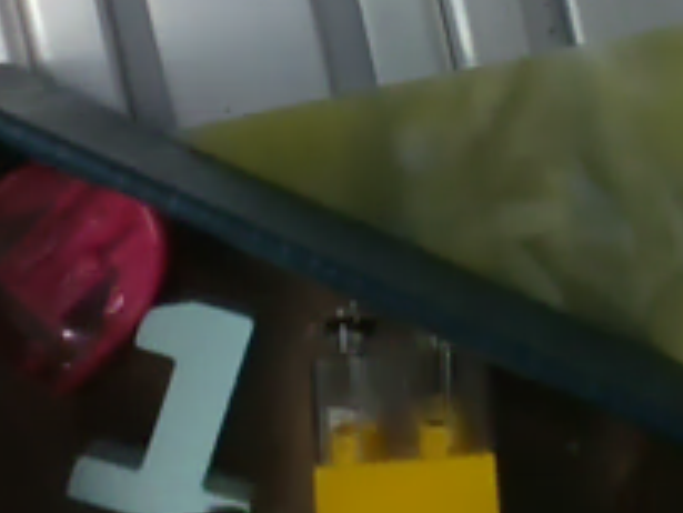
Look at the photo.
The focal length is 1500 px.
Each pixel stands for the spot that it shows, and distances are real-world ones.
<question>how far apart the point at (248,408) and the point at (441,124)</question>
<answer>Approximately 6.5 cm.</answer>
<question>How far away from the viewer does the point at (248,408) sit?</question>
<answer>The point at (248,408) sits about 29.1 cm away.</answer>
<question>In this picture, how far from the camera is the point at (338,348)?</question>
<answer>27.9 cm.</answer>
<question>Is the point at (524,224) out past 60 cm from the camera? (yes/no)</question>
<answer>no</answer>
